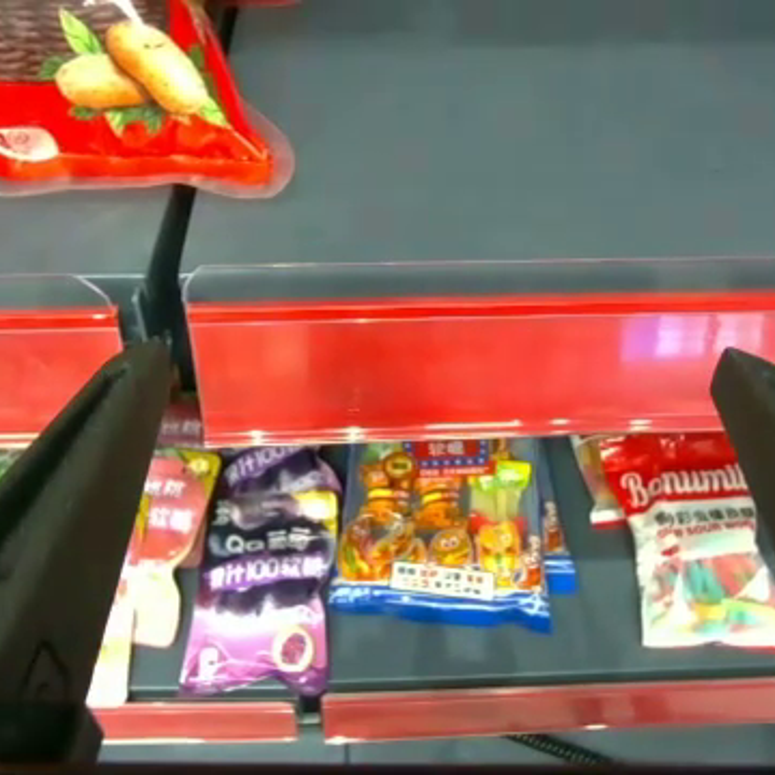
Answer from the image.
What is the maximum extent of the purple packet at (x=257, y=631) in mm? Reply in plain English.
Probably 134 mm.
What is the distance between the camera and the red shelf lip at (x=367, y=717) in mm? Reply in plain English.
Its depth is about 468 mm.
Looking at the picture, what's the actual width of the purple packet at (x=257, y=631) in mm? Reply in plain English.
About 89 mm across.
